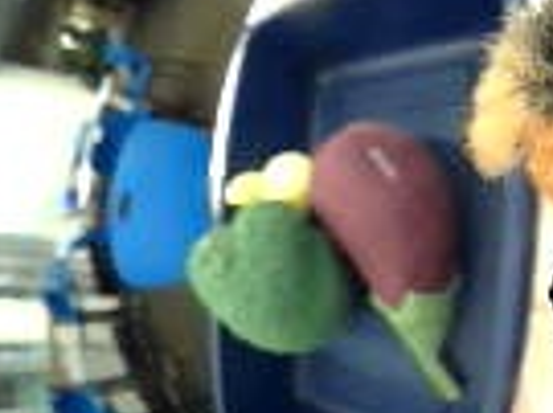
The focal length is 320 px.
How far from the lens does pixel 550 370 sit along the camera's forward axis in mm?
156

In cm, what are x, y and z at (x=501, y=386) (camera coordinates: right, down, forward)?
(9.9, 8.6, 11.1)

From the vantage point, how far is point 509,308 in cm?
11.2

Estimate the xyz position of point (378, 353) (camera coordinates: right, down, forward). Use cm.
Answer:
(8.6, 13.3, 25.8)

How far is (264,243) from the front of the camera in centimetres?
19.8

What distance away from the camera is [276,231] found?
0.660ft

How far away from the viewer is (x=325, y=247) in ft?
0.703

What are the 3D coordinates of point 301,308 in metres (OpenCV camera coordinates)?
(0.015, 0.067, 0.202)

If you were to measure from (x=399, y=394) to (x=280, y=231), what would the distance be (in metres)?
0.181

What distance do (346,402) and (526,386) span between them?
16.6 centimetres

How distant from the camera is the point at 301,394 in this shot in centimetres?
31.8

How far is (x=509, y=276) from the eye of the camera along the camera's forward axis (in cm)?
11.3

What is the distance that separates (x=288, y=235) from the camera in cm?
20.2

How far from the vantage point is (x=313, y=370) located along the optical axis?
31.1 cm
